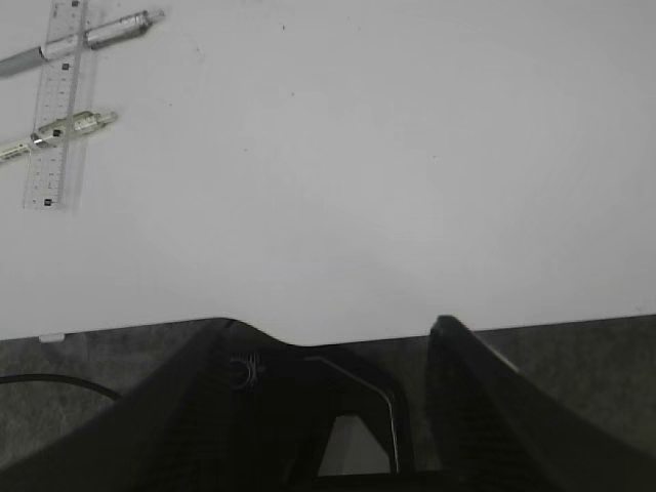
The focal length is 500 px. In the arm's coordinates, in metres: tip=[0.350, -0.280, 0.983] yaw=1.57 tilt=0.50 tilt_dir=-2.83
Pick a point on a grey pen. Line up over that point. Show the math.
Grey pen: at (130, 26)
Where the gripper would land: (371, 280)
Error right in the picture: about -0.174 m
Error up in the picture: about 0.184 m
Picture right, in the arm's axes = (cos(yaw), sin(yaw)) = (cos(1.57), sin(1.57)) = (0.001, 1.000)
Picture up, in the arm's axes = (-sin(yaw), cos(yaw)) = (-1.000, 0.001)
Move = error right * picture right + error up * picture up = -0.174 * (0.001, 1.000) + 0.184 * (-1.000, 0.001) = (-0.184, -0.174) m
Goal = tip + move = (0.350, -0.280) + (-0.184, -0.174) = (0.166, -0.454) m
Length of the move = sqrt((-0.184)^2 + (-0.174)^2) = 0.253 m
Lined up already (within 0.02 m)? 0.253 >= 0.02, so no
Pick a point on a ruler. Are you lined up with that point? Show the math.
Ruler: at (59, 76)
Where the gripper would land: (371, 280)
Error right in the picture: about -0.223 m
Error up in the picture: about 0.147 m
Picture right, in the arm's axes = (cos(yaw), sin(yaw)) = (cos(1.57), sin(1.57)) = (0.001, 1.000)
Picture up, in the arm's axes = (-sin(yaw), cos(yaw)) = (-1.000, 0.001)
Move = error right * picture right + error up * picture up = -0.223 * (0.001, 1.000) + 0.147 * (-1.000, 0.001) = (-0.147, -0.223) m
Goal = tip + move = (0.350, -0.280) + (-0.147, -0.223) = (0.203, -0.503) m
Length of the move = sqrt((-0.147)^2 + (-0.223)^2) = 0.267 m
Lined up (within 0.02 m)? 0.267 >= 0.02, so no
